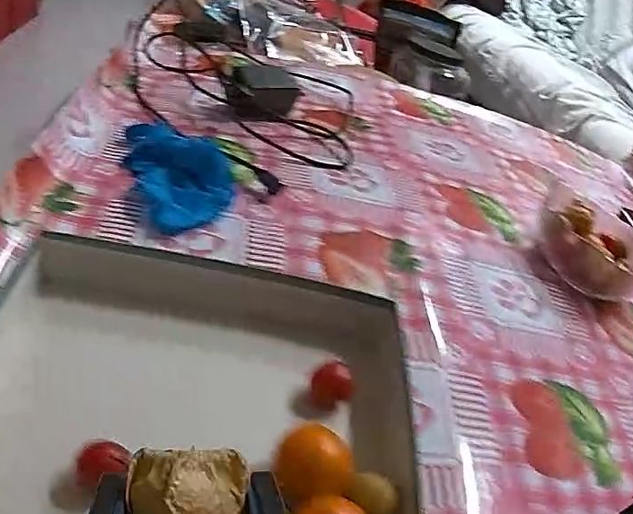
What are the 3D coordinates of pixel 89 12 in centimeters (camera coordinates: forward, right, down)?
(269.1, -116.3, -142.3)

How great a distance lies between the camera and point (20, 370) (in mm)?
245

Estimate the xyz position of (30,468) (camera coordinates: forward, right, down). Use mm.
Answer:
(205, -124, 92)

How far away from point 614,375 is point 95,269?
37.8 cm

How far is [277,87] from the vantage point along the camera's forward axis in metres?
0.538

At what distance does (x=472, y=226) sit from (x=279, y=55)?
0.604 m

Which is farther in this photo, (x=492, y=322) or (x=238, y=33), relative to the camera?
(x=238, y=33)

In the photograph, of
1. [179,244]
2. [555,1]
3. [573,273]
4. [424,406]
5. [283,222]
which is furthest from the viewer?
[555,1]

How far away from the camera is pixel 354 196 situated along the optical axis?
464 mm

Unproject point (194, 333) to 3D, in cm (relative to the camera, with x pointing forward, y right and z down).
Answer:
(29.7, -6.7, 4.2)

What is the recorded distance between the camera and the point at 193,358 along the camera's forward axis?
0.283 m

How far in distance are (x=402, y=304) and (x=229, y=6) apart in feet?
2.923

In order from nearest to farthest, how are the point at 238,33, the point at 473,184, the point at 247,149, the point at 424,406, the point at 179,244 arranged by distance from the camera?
the point at 424,406
the point at 179,244
the point at 247,149
the point at 473,184
the point at 238,33

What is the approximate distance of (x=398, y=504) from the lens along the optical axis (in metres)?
0.223

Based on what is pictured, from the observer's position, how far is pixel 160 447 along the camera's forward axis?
235 mm

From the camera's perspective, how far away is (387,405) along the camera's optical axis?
0.896 ft

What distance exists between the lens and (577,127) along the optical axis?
5.065 ft

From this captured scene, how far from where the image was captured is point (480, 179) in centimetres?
57.5

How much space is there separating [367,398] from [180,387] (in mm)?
101

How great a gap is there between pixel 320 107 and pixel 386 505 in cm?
48.4

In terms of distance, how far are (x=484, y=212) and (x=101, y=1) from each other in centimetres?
317.1

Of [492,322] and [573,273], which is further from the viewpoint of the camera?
[573,273]
